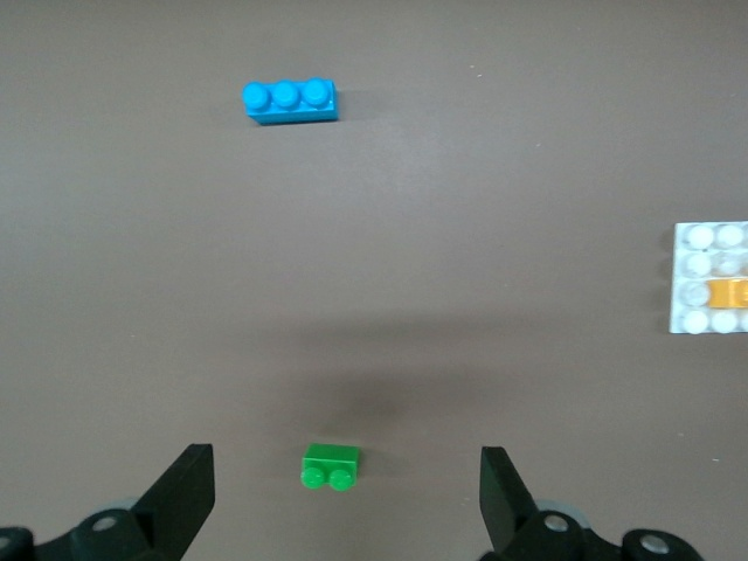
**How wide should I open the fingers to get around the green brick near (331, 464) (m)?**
roughly 0.063 metres

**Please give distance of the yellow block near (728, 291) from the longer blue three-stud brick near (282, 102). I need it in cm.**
51.7 centimetres or so.

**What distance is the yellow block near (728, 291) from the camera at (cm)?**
I'd say 48.5 centimetres.

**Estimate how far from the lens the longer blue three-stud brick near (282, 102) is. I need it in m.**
I'd say 0.467 metres.

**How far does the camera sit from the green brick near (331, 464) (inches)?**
Roughly 20.9 inches from the viewpoint.

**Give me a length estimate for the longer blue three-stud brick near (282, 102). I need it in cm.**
It's about 9.4 centimetres long.

